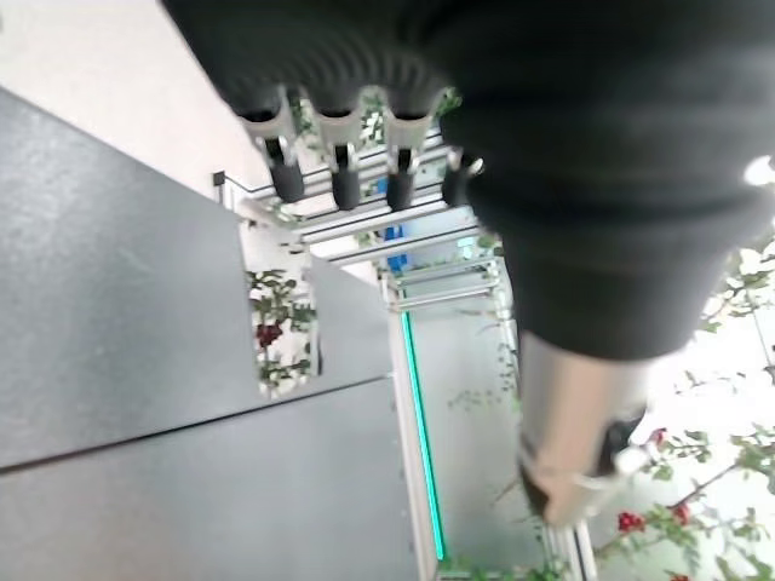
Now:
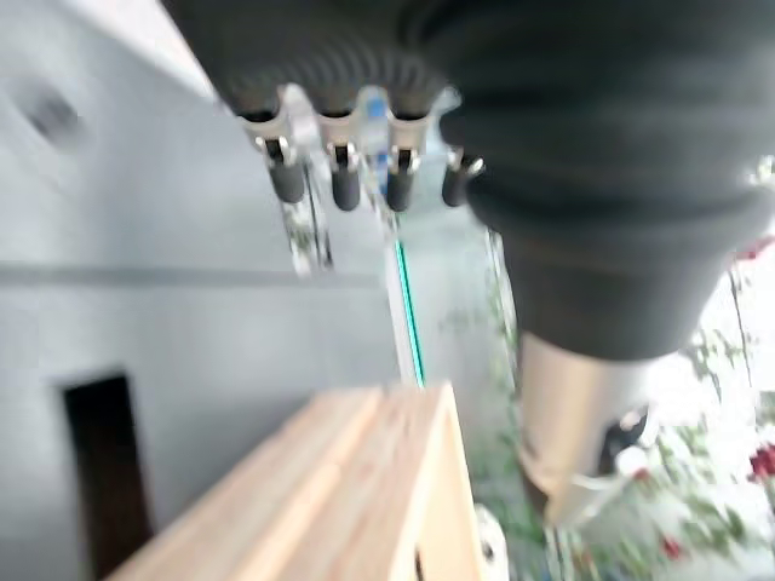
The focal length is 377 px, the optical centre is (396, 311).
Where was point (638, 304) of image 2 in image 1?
on the gripper
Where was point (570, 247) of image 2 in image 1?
on the gripper
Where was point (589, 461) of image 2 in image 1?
on the gripper
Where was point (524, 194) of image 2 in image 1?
on the gripper
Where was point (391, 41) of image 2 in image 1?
on the gripper
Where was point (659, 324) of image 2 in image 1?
on the gripper
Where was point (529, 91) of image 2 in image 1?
on the gripper
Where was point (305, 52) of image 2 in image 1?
on the gripper
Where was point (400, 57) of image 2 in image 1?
on the gripper
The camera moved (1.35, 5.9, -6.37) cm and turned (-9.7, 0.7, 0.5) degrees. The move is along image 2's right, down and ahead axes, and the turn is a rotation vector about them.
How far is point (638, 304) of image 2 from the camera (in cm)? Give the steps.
Same point in image 1: it moves with the camera, so can't triangulate
Depth by eye: about 7.0 cm
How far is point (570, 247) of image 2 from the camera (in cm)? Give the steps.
Same point in image 1: it moves with the camera, so can't triangulate
Depth by eye: about 6.5 cm
